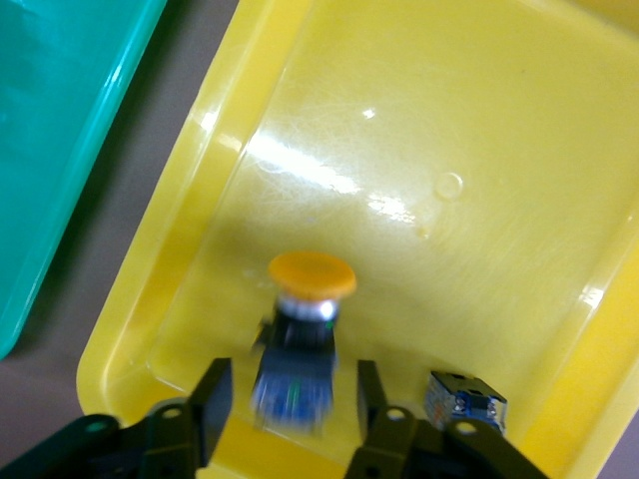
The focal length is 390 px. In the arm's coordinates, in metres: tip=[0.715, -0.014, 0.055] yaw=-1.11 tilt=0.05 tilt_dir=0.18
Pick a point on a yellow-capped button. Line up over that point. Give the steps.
Yellow-capped button: at (300, 344)
Where the gripper would land: (297, 375)
Offset right in the picture: about 0.001 m
Offset up in the picture: about 0.013 m
Picture right, in the arm's axes = (cos(yaw), sin(yaw)) = (cos(-1.11), sin(-1.11)) = (0.445, -0.896)
Picture up, in the arm's axes = (-sin(yaw), cos(yaw)) = (0.896, 0.445)
Move = offset right * picture right + offset up * picture up = 0.001 * (0.445, -0.896) + 0.013 * (0.896, 0.445) = (0.012, 0.005) m
Target = tip + move = (0.715, -0.014) + (0.012, 0.005) = (0.727, -0.009) m
Length of the move = sqrt(0.012^2 + 0.005^2) = 0.013 m
Lined up to begin with (within 0.02 m)? 0.013 < 0.02, so yes
